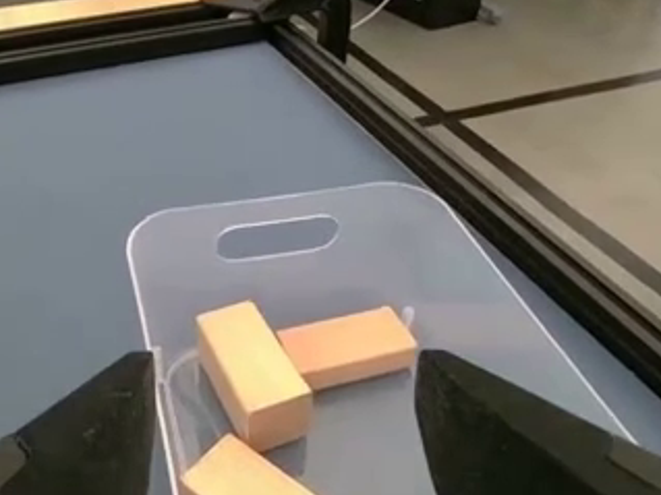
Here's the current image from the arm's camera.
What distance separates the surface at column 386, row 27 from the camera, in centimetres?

Roughly 290.3 centimetres.

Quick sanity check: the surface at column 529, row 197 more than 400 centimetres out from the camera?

No.

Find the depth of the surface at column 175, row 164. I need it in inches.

Roughly 17.7 inches.

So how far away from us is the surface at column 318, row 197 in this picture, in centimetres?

Roughly 30.0 centimetres.

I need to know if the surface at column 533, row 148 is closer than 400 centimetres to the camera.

Yes.

